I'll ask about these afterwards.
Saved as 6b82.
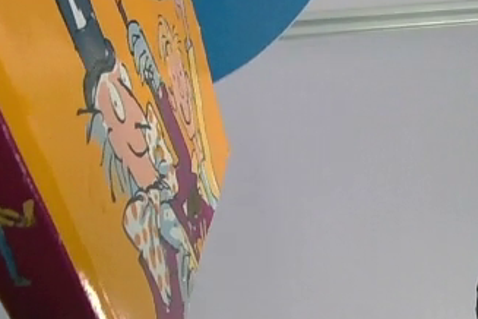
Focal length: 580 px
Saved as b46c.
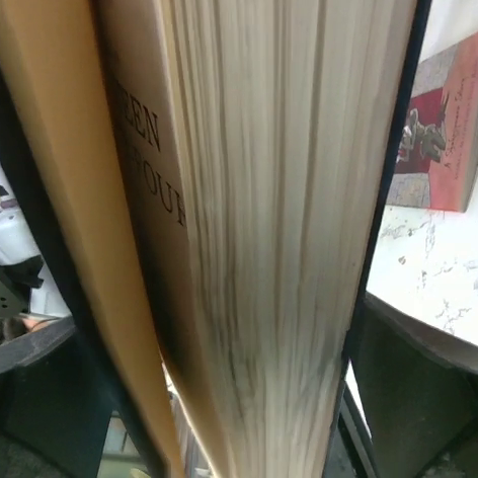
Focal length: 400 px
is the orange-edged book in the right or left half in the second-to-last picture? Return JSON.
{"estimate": "left"}
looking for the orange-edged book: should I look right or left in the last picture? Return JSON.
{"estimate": "right"}
